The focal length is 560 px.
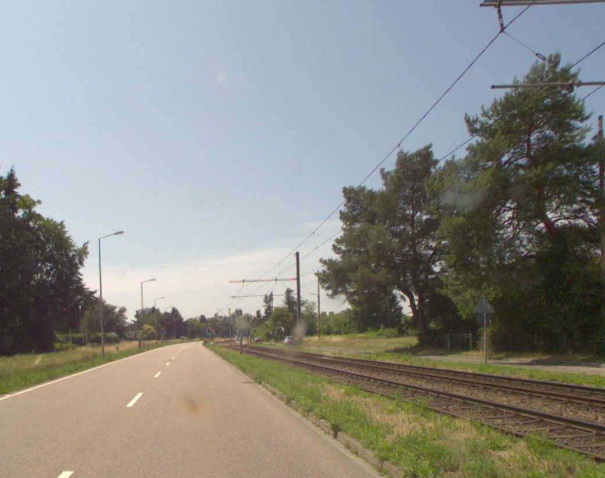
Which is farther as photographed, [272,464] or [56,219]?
[56,219]

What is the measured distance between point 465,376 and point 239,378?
26.0 ft

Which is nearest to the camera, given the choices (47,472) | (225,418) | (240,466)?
(47,472)

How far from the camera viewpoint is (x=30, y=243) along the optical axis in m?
57.0

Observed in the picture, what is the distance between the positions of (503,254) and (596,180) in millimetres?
5571

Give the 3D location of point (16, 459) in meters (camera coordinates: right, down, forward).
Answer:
(-3.44, 2.59, 5.97)

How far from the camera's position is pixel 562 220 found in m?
33.7

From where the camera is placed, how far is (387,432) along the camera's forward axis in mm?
7414

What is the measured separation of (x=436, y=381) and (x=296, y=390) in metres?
7.96

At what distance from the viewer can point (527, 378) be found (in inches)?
712

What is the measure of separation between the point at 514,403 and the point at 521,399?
1.90ft

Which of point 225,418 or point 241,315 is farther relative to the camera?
point 241,315

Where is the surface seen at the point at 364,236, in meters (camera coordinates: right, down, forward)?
(4.59, -0.03, 50.02)

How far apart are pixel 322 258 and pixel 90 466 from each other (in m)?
42.7

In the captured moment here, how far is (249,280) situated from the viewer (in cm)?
6048

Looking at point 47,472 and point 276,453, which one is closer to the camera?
point 47,472

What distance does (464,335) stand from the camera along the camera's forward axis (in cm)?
4590

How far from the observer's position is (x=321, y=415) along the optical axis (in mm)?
9391

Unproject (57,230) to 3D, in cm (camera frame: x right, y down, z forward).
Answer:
(-2852, -126, 6192)

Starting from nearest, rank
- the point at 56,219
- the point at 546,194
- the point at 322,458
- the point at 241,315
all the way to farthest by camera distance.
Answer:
the point at 322,458 → the point at 546,194 → the point at 241,315 → the point at 56,219

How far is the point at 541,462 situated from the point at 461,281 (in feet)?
85.1

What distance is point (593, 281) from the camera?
30.7m

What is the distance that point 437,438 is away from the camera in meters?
6.77
